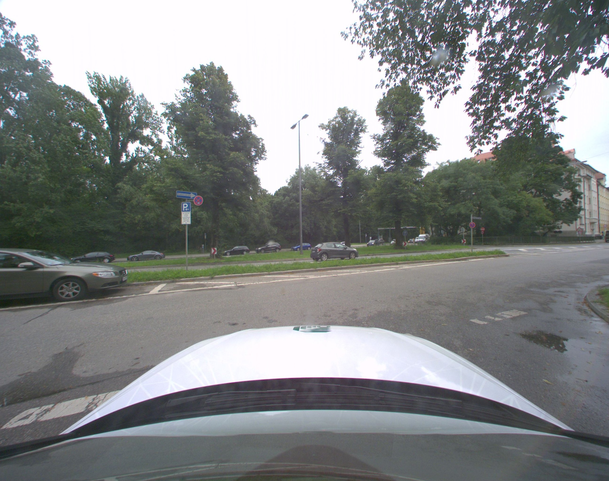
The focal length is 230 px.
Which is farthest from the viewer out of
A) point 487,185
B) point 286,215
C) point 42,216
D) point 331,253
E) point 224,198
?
point 286,215

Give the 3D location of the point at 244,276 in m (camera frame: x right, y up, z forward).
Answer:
(-2.76, -1.57, 9.82)

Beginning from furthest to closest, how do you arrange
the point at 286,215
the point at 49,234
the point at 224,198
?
the point at 286,215 → the point at 49,234 → the point at 224,198

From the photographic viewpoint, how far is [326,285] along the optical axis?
7596mm

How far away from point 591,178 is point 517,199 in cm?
4847

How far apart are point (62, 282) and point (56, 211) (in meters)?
37.8

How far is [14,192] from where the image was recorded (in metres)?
27.2

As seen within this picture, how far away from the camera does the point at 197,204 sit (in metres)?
9.84

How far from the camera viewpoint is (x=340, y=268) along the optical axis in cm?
1158

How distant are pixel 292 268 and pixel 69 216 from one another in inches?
1672

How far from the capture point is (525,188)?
4505cm

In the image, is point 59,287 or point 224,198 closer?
point 59,287

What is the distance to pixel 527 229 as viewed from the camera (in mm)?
42040

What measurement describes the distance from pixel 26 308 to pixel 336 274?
30.2 ft

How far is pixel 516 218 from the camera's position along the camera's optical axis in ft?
133

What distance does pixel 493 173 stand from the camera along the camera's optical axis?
8.01 meters

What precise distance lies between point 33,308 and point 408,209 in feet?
98.1

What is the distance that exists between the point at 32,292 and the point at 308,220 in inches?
1751

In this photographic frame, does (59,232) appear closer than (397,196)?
No

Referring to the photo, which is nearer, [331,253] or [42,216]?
[331,253]

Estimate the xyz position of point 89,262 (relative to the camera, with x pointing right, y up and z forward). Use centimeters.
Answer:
(-628, -67, 652)

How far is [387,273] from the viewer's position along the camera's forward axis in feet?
32.6

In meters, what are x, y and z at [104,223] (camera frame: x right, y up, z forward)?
(-32.74, 2.43, 36.57)
